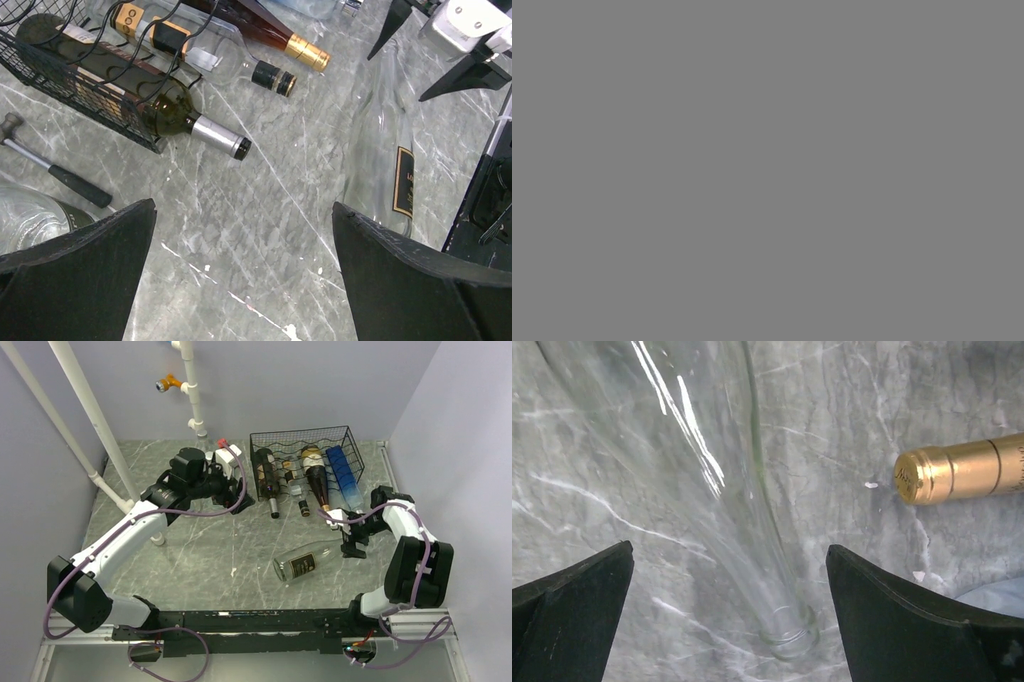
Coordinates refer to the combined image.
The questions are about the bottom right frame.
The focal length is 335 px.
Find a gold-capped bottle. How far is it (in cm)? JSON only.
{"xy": [977, 467], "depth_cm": 15.5}
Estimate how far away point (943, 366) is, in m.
0.187
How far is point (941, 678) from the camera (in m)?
0.065
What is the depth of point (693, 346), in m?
0.175
